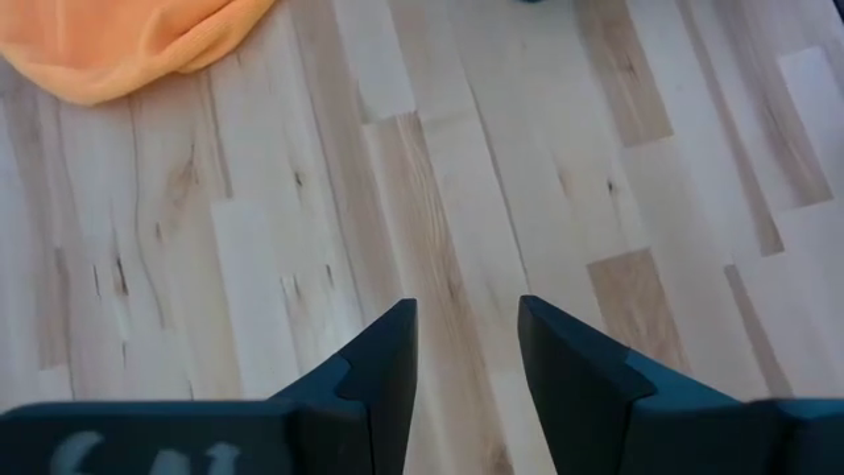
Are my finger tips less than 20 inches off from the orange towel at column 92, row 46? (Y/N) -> Y
